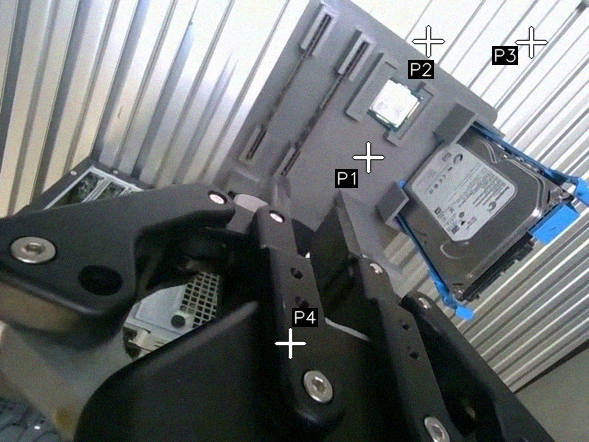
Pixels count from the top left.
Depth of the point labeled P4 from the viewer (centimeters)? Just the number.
6.8
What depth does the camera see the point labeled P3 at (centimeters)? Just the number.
32.1
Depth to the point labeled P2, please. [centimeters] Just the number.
31.5
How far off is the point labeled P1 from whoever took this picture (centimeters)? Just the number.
36.0
